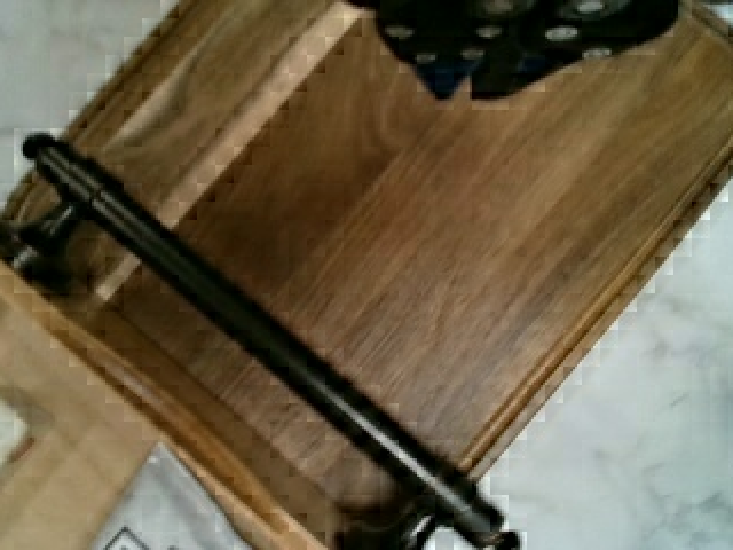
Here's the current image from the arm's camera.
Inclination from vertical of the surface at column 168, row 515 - 69°
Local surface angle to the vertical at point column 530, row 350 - 89°
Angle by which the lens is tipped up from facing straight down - 6°
